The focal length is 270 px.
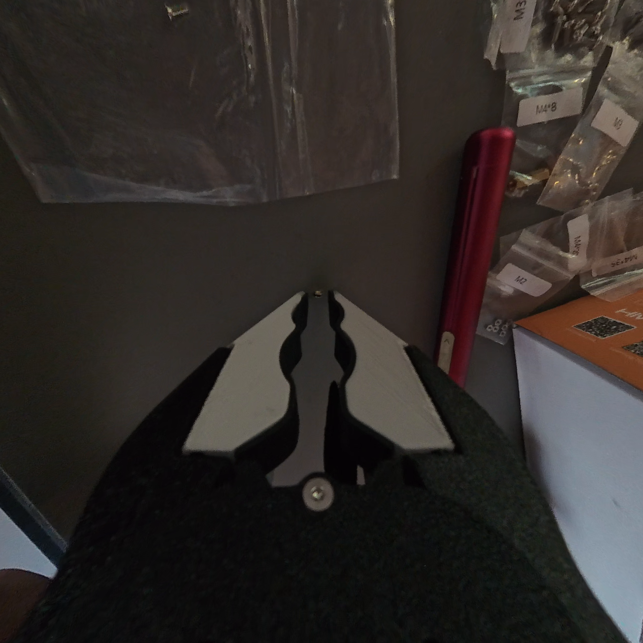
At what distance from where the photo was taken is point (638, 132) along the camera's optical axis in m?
0.13

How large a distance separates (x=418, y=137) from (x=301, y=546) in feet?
0.52

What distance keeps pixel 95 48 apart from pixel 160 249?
81 mm

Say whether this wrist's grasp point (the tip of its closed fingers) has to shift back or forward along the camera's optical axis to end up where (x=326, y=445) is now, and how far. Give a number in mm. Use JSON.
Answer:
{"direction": "forward", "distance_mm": 44}

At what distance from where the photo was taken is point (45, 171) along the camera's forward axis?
4.94 inches

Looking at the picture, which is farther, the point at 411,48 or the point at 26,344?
the point at 26,344

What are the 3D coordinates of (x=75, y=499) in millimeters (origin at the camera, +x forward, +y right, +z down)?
(208, -190, 138)

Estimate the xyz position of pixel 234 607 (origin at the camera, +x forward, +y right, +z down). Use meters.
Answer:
(0.039, -0.013, 0.041)

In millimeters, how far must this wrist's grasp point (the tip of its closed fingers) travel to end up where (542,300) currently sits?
130

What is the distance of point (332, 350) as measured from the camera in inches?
6.69

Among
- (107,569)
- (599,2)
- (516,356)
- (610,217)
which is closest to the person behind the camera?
(107,569)

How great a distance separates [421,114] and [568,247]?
0.10 metres

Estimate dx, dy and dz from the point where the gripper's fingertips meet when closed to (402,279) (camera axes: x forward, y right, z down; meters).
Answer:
(0.002, 0.047, -0.009)

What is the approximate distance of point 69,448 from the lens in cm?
18.9

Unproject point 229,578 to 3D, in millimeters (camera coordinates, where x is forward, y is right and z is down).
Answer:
(41, -14, 40)

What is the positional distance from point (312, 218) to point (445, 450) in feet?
0.39

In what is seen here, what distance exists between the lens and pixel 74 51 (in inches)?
4.33

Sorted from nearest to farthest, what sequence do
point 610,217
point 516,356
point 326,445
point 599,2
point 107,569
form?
point 107,569 < point 599,2 < point 610,217 < point 516,356 < point 326,445

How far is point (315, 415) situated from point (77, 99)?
0.668ft

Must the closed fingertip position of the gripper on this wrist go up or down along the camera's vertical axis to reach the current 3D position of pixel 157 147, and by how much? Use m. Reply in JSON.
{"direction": "up", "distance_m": 0.065}

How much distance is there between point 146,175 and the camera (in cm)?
12.8

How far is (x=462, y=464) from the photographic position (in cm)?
6.0

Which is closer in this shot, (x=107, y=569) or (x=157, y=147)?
(x=107, y=569)

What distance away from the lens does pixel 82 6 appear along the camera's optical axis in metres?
0.10

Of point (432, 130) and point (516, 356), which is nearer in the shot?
point (432, 130)

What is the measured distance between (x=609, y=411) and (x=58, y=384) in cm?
29.6

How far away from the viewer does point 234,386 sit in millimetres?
79
